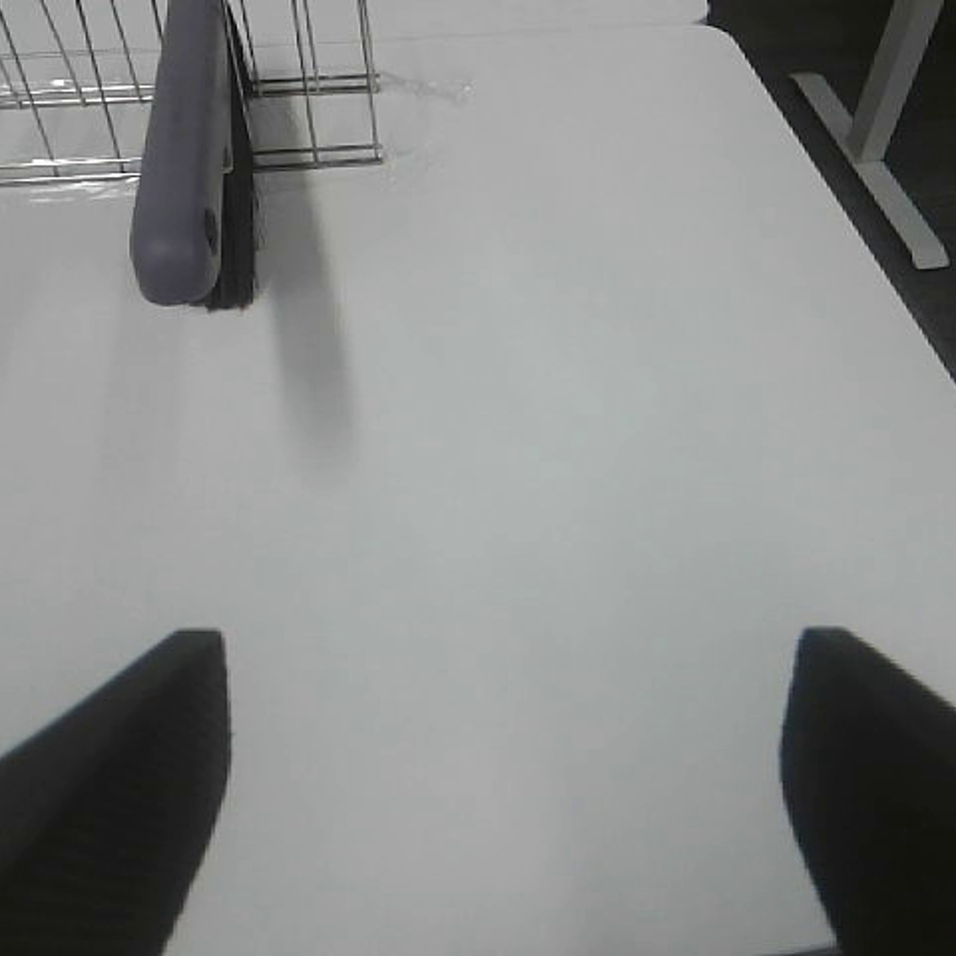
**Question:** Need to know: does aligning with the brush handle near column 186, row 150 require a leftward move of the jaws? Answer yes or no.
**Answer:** yes

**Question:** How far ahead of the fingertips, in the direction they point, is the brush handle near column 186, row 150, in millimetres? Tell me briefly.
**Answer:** Estimated 284 millimeters.

